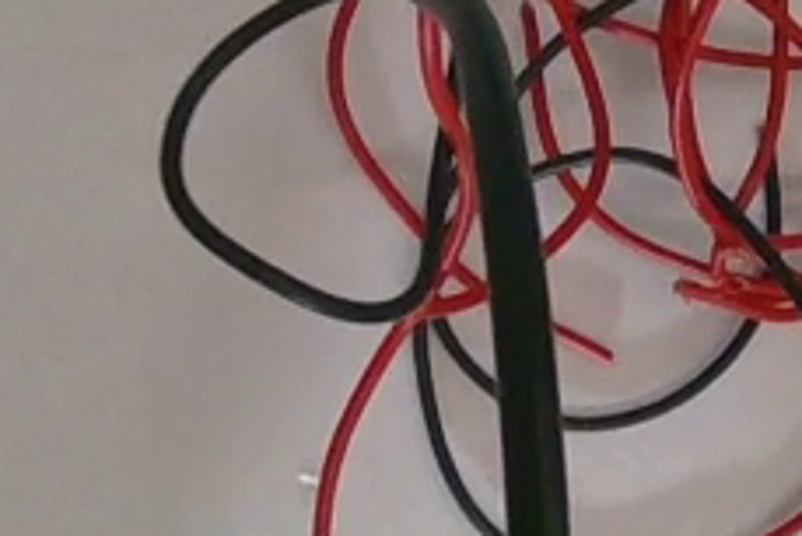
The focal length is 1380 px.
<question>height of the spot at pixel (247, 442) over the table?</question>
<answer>~0.0 centimetres</answer>
